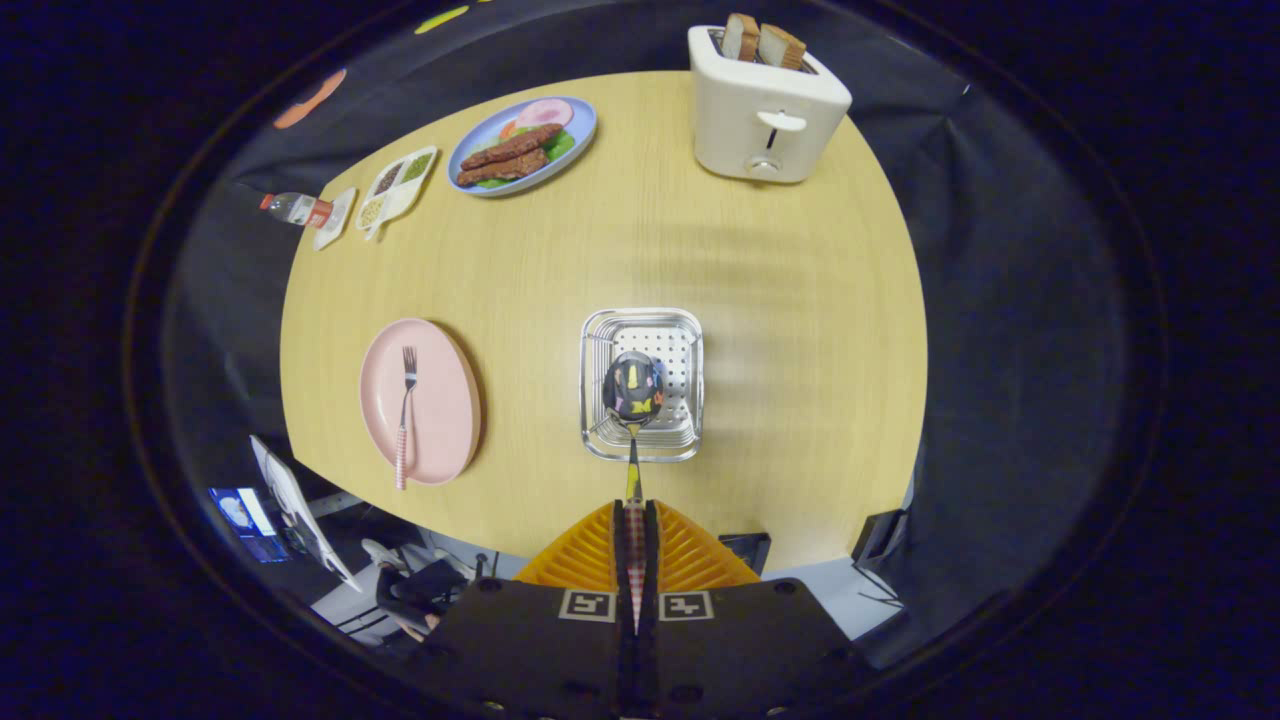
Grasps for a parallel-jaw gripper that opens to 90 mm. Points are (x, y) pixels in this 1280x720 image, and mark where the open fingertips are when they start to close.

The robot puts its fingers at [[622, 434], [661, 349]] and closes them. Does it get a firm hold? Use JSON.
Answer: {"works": true}

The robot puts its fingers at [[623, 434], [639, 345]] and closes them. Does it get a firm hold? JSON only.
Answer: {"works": true}

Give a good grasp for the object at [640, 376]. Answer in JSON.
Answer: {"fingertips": [[623, 344], [650, 436]]}

